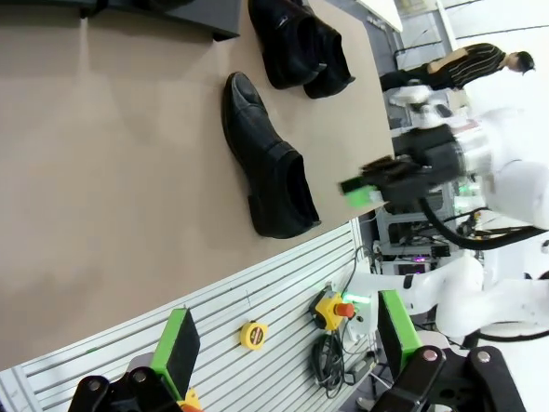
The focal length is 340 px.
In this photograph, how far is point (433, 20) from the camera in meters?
3.739

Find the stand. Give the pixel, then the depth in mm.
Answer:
[211, 11], 416 mm

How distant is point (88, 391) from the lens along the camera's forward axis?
9.2 centimetres

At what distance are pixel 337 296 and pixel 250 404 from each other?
1.171ft

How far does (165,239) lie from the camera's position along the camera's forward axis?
1.383ft

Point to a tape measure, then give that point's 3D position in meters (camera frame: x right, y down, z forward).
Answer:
(253, 333), at (-0.045, 0.270, 0.683)

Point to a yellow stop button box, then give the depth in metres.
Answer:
(335, 309), 0.834 metres

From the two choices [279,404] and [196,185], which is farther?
[279,404]

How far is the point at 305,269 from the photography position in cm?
86.2

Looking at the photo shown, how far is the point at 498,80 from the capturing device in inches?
124.37

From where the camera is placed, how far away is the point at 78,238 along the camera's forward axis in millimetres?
334

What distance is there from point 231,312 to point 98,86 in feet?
1.633

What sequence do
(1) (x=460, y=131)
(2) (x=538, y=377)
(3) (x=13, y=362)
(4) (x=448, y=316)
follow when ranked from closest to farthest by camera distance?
(3) (x=13, y=362), (1) (x=460, y=131), (4) (x=448, y=316), (2) (x=538, y=377)

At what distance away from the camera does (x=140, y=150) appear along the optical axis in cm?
40.4

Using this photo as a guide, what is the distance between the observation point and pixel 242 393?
0.663 m

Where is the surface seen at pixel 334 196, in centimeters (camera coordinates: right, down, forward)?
(13.2, -2.1, 73.8)

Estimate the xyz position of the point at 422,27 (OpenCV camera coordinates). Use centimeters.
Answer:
(201.4, -246.0, 386.9)

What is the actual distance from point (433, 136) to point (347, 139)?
388 millimetres

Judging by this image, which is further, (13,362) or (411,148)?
(411,148)

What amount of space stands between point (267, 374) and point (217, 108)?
23.38 inches
